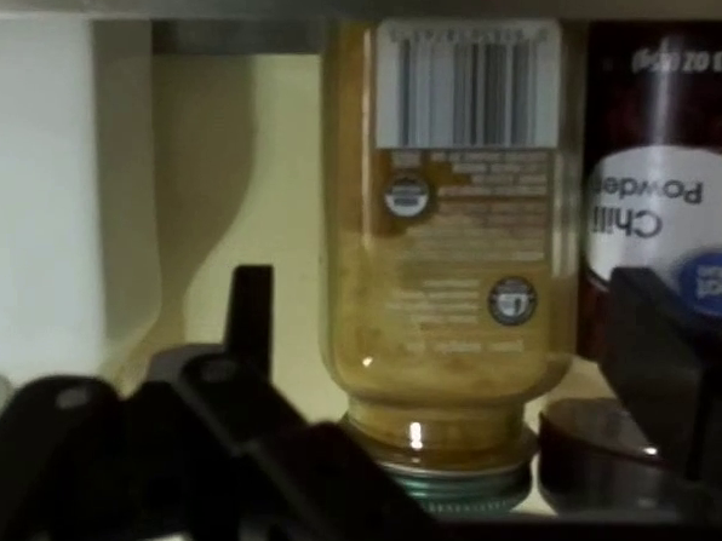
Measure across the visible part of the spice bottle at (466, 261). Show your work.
Real size ~ 4.6 cm
Edge pixels: (327, 264), (561, 259)
Apparent size = sqrt((561 - 327)**2 + (264 - 259)**2) = 234 px
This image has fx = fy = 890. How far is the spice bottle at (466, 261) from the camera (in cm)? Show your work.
Distance from the camera = focal length * real size / apparent size = 890 * 4.6 / 234 = 17.5 cm
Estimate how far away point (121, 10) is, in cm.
15.5
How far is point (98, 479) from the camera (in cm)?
10.8
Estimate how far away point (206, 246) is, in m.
0.241
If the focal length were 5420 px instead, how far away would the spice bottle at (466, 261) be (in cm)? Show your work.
Distance from the camera = focal length * real size / apparent size = 5420 * 4.6 / 234 = 106.5 cm
